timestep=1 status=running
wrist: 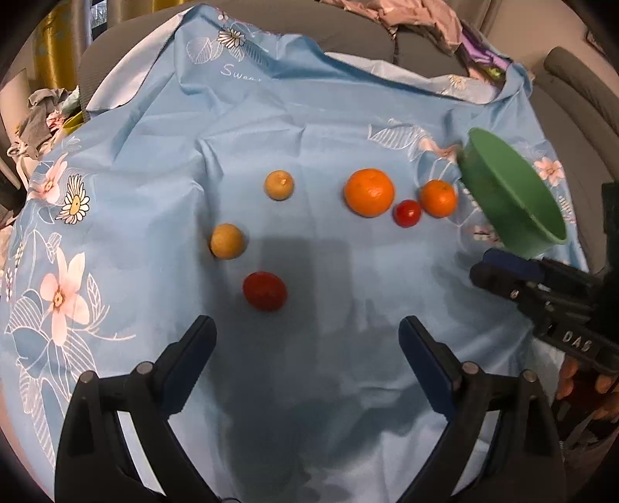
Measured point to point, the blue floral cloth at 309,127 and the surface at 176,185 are 151 millimeters apart.
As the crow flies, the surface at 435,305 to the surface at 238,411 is 172 millimeters.
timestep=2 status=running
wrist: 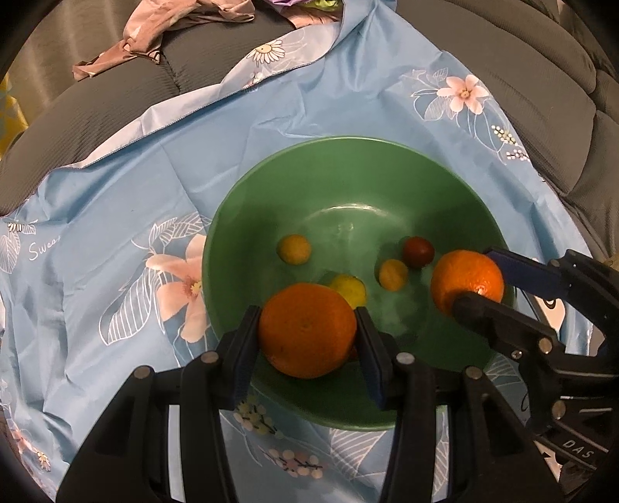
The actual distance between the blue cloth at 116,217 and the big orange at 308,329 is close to 317 millimeters.
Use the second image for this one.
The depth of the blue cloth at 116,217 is 243 millimeters.
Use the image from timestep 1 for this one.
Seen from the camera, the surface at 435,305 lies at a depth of 179 millimeters.
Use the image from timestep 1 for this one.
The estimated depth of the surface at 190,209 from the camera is 157 millimeters.
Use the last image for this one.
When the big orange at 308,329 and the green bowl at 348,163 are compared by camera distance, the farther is the green bowl.
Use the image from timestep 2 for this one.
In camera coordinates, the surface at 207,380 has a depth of 62 millimeters.
